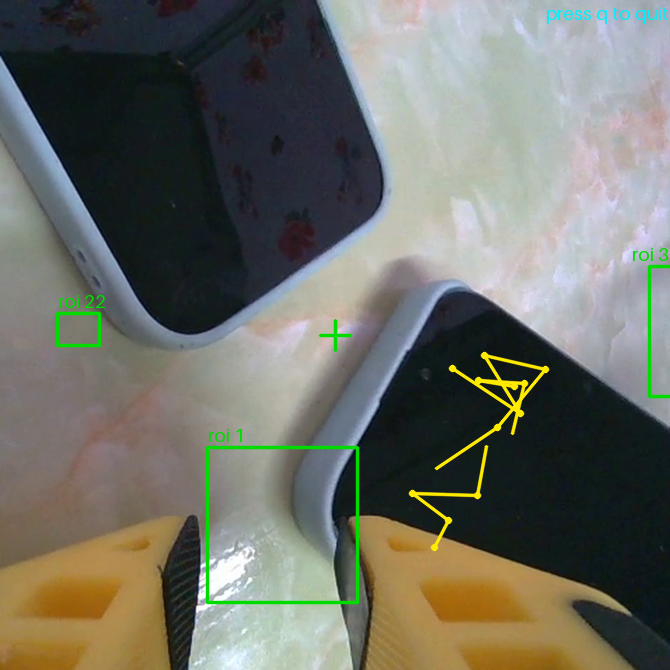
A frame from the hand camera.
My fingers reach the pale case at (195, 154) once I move 13 mm to the left, 53 mm up and 29 mm forward.
